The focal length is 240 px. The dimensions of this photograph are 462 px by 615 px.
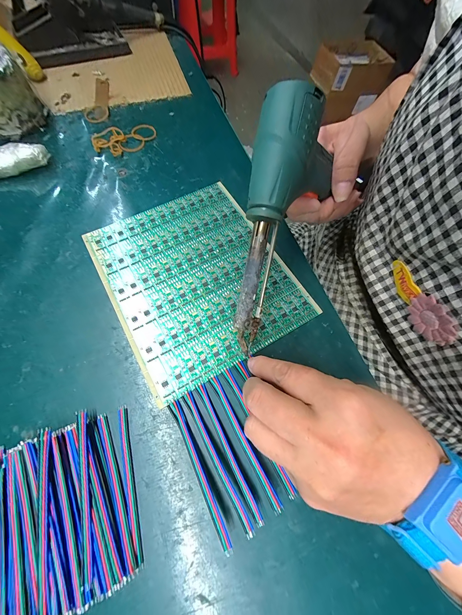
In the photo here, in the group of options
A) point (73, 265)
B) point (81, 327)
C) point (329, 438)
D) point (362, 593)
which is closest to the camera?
point (329, 438)

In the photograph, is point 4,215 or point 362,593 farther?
point 4,215

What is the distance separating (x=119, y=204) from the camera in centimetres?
26.8

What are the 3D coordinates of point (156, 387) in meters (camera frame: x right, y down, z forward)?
(-0.060, 0.065, 0.192)

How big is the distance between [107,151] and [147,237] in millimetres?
148

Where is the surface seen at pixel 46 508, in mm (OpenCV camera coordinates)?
(-117, 128, 151)

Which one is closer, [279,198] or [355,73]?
[279,198]

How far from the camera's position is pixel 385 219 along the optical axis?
0.204 meters

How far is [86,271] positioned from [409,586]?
0.340 meters

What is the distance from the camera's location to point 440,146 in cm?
15.3

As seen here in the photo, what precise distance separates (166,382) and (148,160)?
0.271 metres

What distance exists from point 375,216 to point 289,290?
0.320ft

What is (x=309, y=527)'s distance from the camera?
0.533 ft

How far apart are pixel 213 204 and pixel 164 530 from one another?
291 mm

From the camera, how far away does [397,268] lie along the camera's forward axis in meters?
0.199

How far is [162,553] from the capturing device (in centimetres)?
15.5

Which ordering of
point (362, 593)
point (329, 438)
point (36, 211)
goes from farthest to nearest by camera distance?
point (36, 211) → point (362, 593) → point (329, 438)

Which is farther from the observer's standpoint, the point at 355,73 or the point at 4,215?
the point at 355,73

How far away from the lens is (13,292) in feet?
0.726

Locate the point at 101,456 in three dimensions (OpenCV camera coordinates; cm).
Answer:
(-9.3, 10.8, 17.1)

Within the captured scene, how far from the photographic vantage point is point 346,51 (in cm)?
152.3

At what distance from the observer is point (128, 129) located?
0.320 meters

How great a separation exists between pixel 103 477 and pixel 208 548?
85 mm
